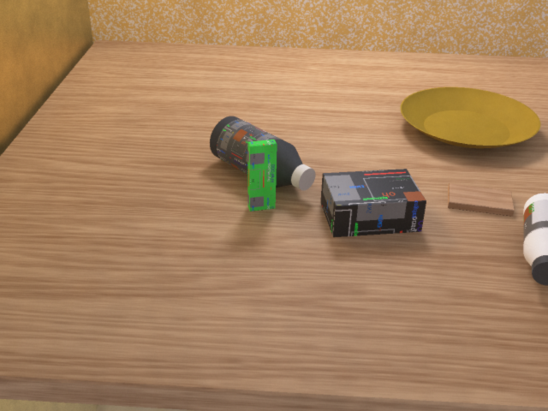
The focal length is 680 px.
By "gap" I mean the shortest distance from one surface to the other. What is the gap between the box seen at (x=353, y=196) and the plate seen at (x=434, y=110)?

13.5cm

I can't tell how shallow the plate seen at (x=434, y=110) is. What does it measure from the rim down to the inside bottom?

2.4cm

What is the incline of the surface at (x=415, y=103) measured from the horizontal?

34 degrees

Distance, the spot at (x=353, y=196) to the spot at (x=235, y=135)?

19.1cm

